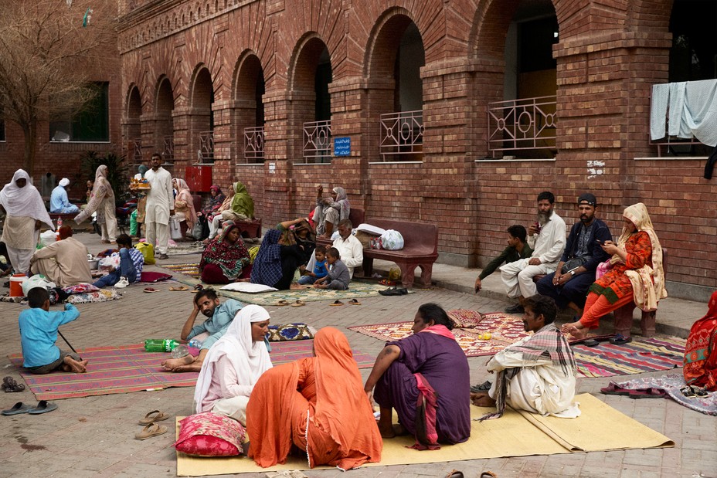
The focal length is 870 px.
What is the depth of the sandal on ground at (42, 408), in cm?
637.9
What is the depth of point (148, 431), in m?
5.78
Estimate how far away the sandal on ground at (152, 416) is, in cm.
607.4
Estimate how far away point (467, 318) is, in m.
9.51
